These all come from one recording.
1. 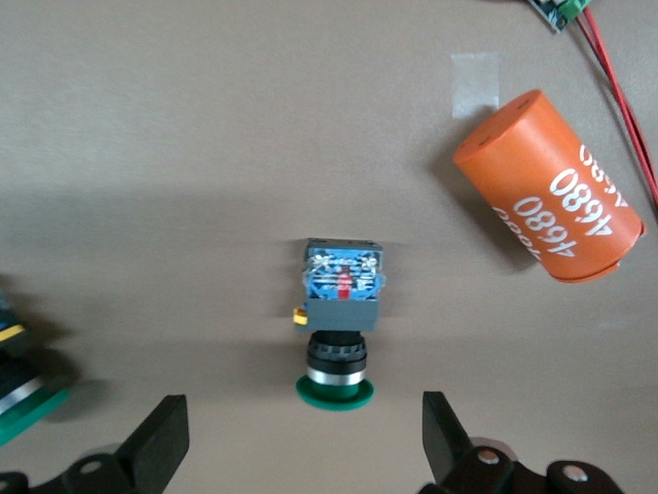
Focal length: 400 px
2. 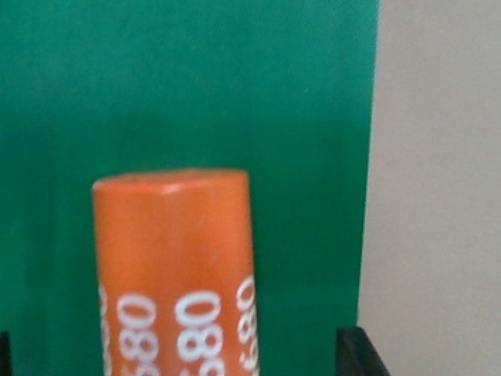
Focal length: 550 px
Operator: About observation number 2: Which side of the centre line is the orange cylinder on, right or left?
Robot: left
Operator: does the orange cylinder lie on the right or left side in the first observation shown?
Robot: right
